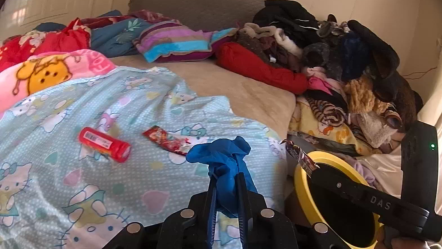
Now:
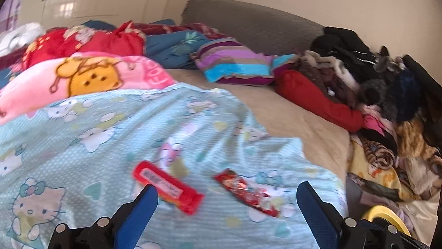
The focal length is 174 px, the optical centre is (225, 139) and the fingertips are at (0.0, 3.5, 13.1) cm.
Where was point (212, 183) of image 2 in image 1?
[142, 139]
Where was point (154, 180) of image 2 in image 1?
[92, 138]
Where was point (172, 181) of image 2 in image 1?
[105, 137]
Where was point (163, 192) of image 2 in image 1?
[98, 146]
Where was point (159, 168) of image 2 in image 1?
[98, 130]
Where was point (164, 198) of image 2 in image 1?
[100, 151]
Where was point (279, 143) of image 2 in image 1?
[205, 101]
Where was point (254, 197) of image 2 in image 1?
[175, 144]
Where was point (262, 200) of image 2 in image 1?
[182, 146]
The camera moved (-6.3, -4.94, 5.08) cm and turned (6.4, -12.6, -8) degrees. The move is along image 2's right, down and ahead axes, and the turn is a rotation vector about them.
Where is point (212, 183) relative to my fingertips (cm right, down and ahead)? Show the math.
Same point in image 1: (142, 139)
Lens distortion: too large to triangulate
Depth ≈ 24.5 cm
Right of the camera = (x - centre x) × depth / focal length = (212 - 225) × 24.5 / 174 = -1.8 cm
Down from the camera = (y - centre y) × depth / focal length = (183 - 139) × 24.5 / 174 = 6.2 cm
From the fingertips = (right, down, depth) - fingertips = (-1.8, 6.2, 24.5) - (0.0, 3.5, 13.1) = (-1.8, 2.7, 11.4) cm
Is that point where the fingertips would close? no
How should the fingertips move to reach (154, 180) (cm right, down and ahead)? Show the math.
Same point in image 1: (92, 138)
Lens distortion: too large to triangulate
Depth ≈ 19.3 cm
Right of the camera ≈ -8.5 cm
Down from the camera ≈ 4.9 cm
From the fingertips = (right, down, depth) - fingertips = (-8.5, 4.9, 19.3) - (0.0, 3.5, 13.1) = (-8.5, 1.4, 6.2) cm
Is that point where the fingertips would close? no
